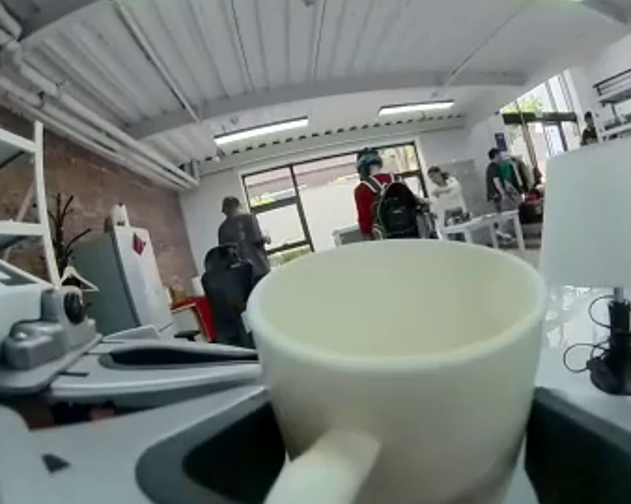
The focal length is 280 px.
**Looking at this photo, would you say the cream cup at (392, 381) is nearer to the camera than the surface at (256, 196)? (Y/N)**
Y.

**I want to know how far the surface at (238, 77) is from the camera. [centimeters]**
281

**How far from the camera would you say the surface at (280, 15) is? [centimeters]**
201

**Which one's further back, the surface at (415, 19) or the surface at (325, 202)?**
surface at (325, 202)

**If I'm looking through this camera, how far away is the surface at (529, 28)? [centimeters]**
210

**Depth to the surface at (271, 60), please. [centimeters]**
262

